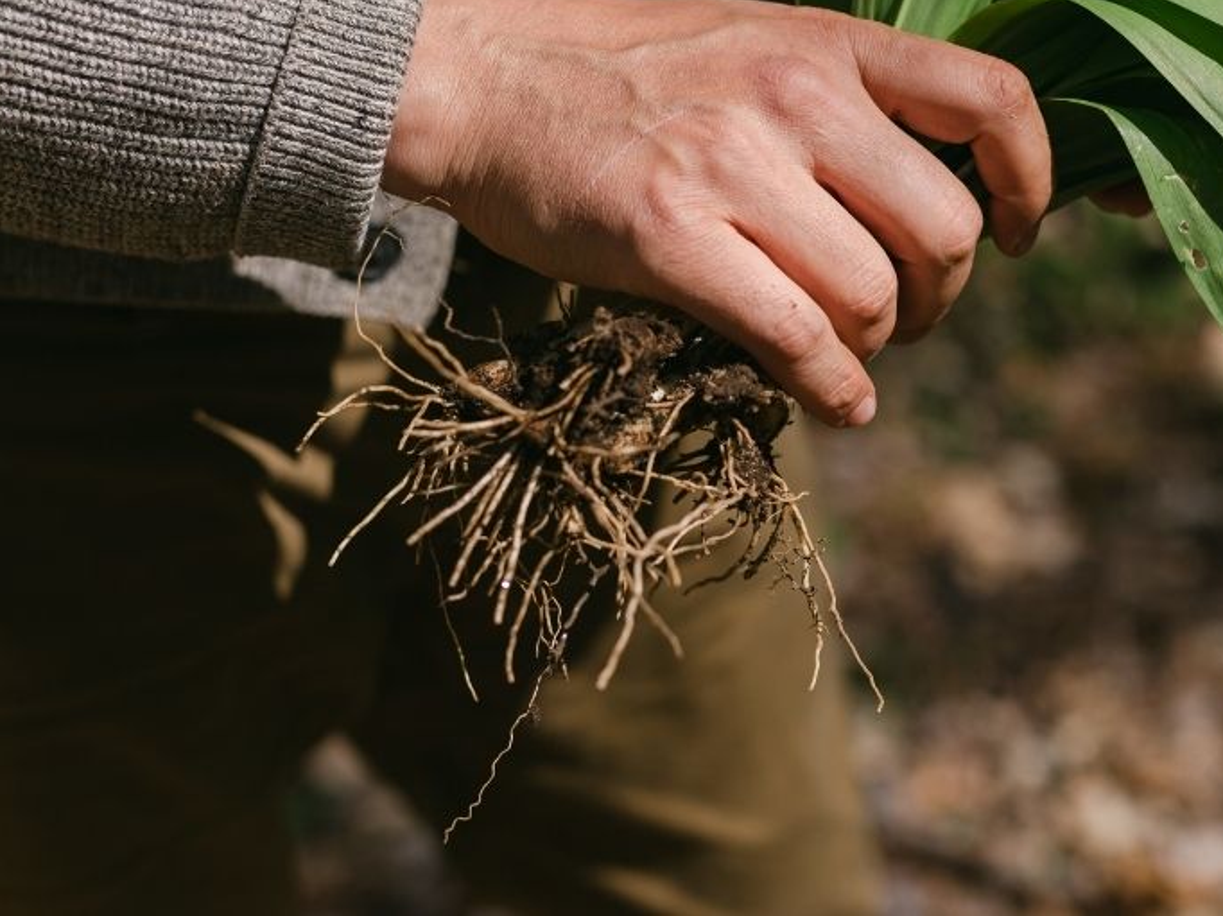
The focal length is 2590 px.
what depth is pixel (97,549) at The camera is 67.3 cm from pixel (97,549).
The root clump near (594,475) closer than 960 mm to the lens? yes
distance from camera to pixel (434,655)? It's 76.2 cm away.
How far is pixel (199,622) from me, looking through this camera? 69.1 cm or so.
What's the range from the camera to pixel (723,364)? Approximately 60.1 cm.
